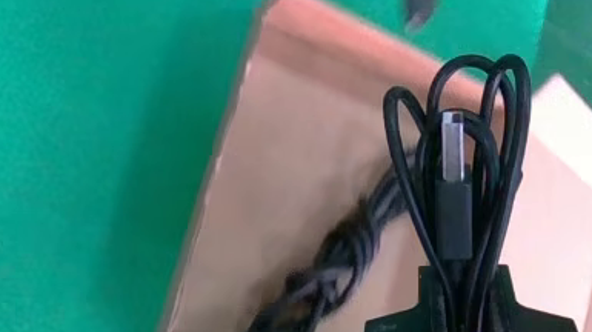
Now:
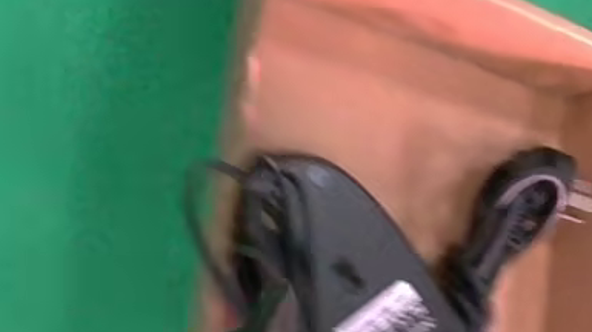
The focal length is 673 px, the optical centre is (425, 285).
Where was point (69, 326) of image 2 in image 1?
[126, 168]
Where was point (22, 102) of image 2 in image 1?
[116, 31]
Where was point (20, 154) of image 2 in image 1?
[111, 62]
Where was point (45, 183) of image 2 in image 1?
[123, 81]
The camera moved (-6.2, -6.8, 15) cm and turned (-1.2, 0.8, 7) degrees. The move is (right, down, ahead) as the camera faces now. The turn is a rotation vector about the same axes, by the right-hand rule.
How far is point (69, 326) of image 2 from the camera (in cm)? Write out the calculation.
Match in image 1: (126, 168)
Lens distortion: small
Without the rotation = (126, 168) rotated by (1.2, -0.8, -7) degrees = (101, 191)
Shift in y = 191 - 326 = -135 px
Pixels from centre = 191 - 285 = -94 px
Depth = (focal length · move down - pixels from centre · move ahead) / shift = (673 · (-6.8) - (-94) · 15) / (-135) = (-4576.4 - (-1410)) / (-135) = -3166.4 / (-135) = 23.5 cm
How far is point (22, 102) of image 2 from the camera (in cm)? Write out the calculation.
Match in image 1: (116, 31)
Lens distortion: small
Without the rotation = (116, 31) rotated by (1.2, -0.8, -7) degrees = (72, 54)
Shift in x = 72 - 22 = 50 px
Pixels from centre = 72 - 425 = -353 px
Depth = (focal length · move right - pixels from centre · move ahead) / shift = (673 · (-6.2) - (-353) · 15) / 50 = (-4172.6 - (-5295)) / 50 = 1122.4 / 50 = 22.4 cm
